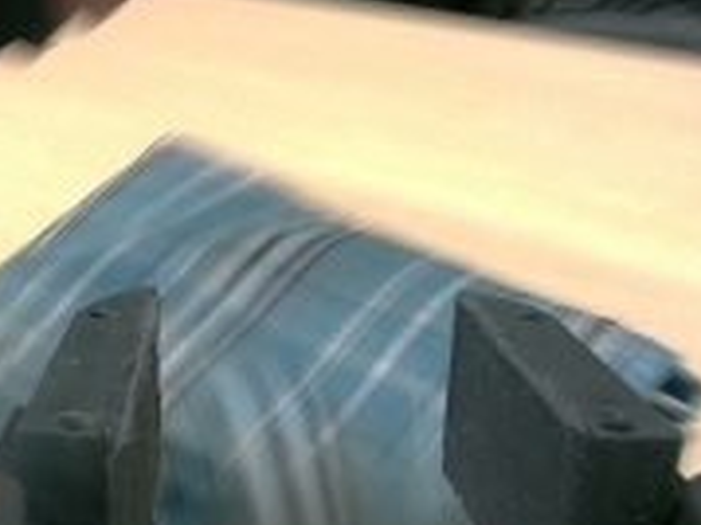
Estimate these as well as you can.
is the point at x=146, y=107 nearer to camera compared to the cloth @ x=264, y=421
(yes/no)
No
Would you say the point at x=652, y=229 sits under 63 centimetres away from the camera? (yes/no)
Yes
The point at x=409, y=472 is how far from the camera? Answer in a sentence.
Relative to the camera, the point at x=409, y=472 sits at a depth of 25.4 centimetres.
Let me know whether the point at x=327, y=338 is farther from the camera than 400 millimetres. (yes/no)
No
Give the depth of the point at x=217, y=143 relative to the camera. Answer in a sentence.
The point at x=217, y=143 appears at a camera distance of 47.3 centimetres.
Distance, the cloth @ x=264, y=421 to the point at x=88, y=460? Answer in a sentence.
The cloth @ x=264, y=421 and the point at x=88, y=460 are 19.7 centimetres apart.
